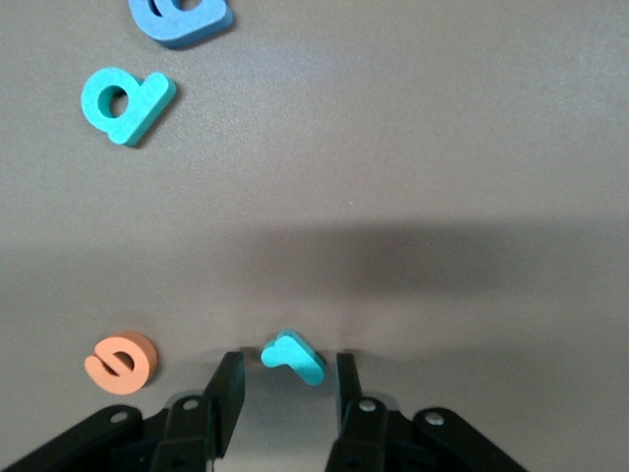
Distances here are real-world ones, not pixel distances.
Quick check: how far is the spot at pixel (150, 427) from the spot at pixel (486, 219)?
About 5.5 inches
I'm trying to figure out if the spot at pixel (150, 427) or the spot at pixel (277, 437) is closer to the camera. Which?
The spot at pixel (150, 427)
From this vantage point, how far off is the spot at pixel (88, 91)?
About 5.5 inches
i need the depth for the spot at pixel (207, 133)
About 5.9 inches
What depth does the camera see the spot at pixel (7, 278) at?
About 6.3 inches
What is the depth value of the spot at pixel (538, 338)?
About 6.3 inches
Camera distance of the spot at pixel (486, 219)?
About 6.0 inches
Quick check: how far is the spot at pixel (538, 338) from the spot at pixel (207, 133)?
About 6.3 inches
